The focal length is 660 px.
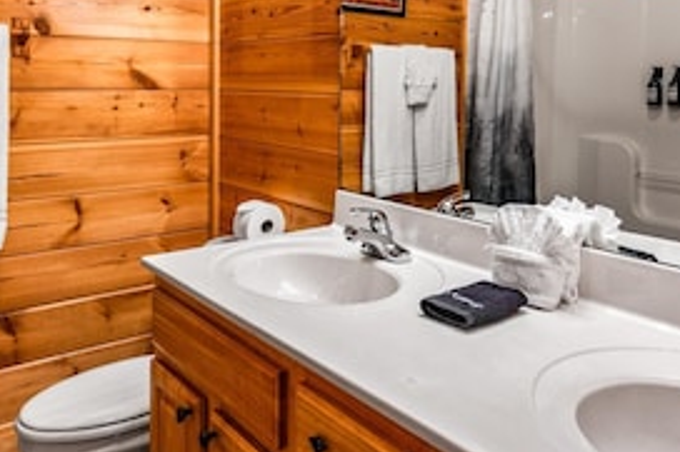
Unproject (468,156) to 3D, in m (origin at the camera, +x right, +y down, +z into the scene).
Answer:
(0.32, -0.17, 1.56)

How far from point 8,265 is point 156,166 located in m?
0.53

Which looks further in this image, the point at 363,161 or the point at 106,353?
the point at 106,353

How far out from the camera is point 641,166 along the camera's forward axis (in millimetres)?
1184

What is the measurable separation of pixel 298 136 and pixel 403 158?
16.2 inches

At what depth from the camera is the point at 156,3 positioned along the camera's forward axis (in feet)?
7.36

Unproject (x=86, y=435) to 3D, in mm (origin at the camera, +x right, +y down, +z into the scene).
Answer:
(-580, 469, 1709)

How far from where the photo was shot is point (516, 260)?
1170 mm

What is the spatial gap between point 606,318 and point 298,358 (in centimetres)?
52

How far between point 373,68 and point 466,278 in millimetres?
666

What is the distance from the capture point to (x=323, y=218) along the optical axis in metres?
1.95

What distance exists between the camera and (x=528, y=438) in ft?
2.50

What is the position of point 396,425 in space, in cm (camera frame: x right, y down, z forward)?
(8, 24, 87)

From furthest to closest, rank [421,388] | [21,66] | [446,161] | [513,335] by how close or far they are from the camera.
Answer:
[21,66], [446,161], [513,335], [421,388]

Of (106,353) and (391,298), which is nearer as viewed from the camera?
(391,298)

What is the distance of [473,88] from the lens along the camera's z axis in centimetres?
152

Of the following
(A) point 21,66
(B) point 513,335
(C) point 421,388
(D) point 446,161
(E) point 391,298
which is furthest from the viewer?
(A) point 21,66

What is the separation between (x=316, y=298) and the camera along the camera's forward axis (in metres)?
1.64

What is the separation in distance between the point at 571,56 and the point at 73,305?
1.79 m

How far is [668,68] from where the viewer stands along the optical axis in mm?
1094

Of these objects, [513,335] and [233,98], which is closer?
[513,335]

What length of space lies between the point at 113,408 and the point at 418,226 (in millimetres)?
891

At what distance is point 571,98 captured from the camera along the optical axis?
1.27 m
